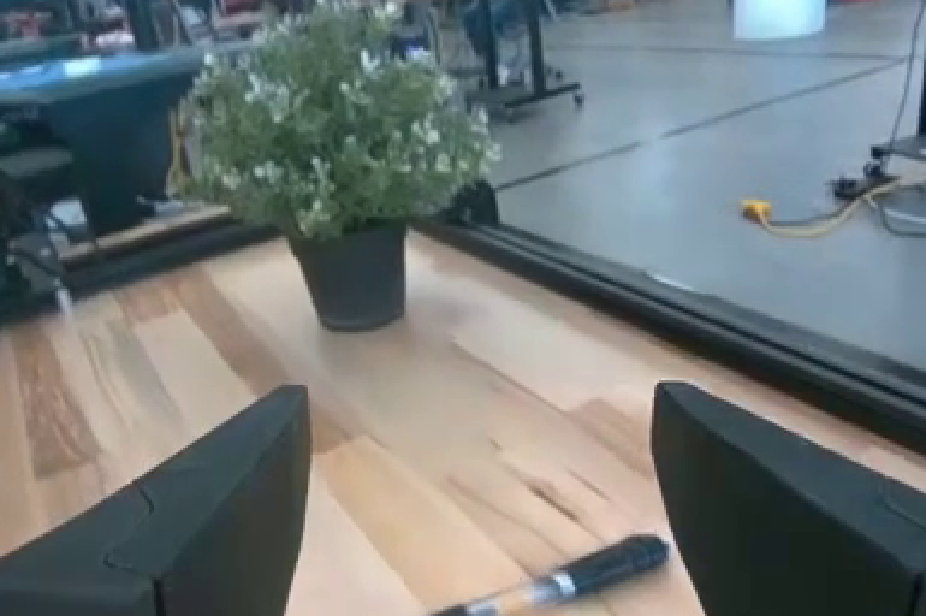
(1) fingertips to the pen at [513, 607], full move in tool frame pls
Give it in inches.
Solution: right 1.2 inches, down 6.6 inches and forward 5.5 inches
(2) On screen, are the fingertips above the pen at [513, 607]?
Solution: yes
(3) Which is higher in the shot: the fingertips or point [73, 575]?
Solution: the fingertips
